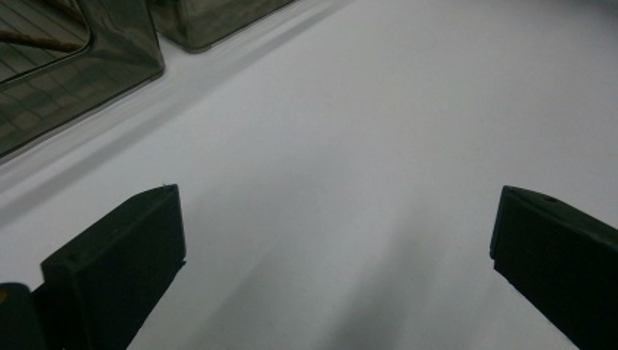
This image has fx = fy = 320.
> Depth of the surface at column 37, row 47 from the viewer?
Approximately 0.187m.
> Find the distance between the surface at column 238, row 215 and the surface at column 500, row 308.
Approximately 0.117m.
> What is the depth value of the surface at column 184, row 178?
Approximately 0.150m.
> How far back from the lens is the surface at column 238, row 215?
Approximately 0.141m.
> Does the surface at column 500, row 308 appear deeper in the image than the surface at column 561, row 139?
No.
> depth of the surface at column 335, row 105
Approximately 0.190m.
